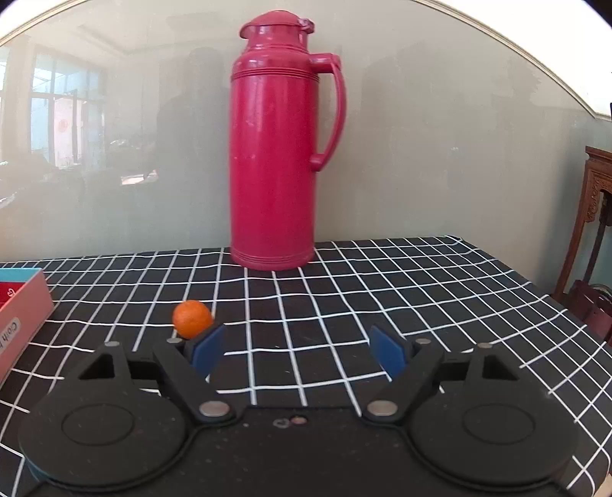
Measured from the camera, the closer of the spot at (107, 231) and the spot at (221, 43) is the spot at (221, 43).
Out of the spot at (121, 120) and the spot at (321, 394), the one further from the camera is the spot at (121, 120).
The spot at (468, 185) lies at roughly 55.3 centimetres from the camera.
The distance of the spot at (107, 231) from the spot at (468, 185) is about 76.4 centimetres.
